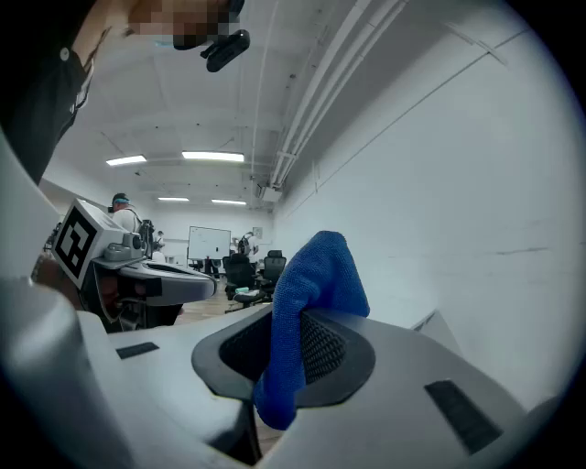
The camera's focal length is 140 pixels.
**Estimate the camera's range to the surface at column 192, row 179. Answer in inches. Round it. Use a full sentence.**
The surface at column 192, row 179 lies at roughly 172 inches from the camera.

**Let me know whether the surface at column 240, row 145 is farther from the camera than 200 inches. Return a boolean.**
False

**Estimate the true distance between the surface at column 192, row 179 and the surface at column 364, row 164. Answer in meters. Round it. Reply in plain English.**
Straight-line distance, the surface at column 192, row 179 to the surface at column 364, row 164: 5.62 meters.

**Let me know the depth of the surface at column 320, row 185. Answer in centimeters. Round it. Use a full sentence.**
Along the camera's viewing axis, the surface at column 320, row 185 is 227 centimeters out.

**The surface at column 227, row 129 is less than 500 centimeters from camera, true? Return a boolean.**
True

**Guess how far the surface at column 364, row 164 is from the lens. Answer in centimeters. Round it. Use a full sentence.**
The depth of the surface at column 364, row 164 is 126 centimeters.

